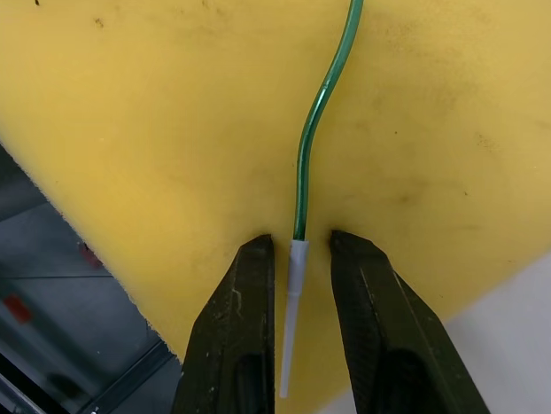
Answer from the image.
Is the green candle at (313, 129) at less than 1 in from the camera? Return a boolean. False
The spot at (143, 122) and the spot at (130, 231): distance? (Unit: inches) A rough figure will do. 1 in
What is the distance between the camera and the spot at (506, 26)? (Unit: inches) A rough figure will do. 4 in
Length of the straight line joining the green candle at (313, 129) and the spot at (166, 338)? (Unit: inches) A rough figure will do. 3 in
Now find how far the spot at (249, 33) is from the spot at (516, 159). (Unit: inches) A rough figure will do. 3 in
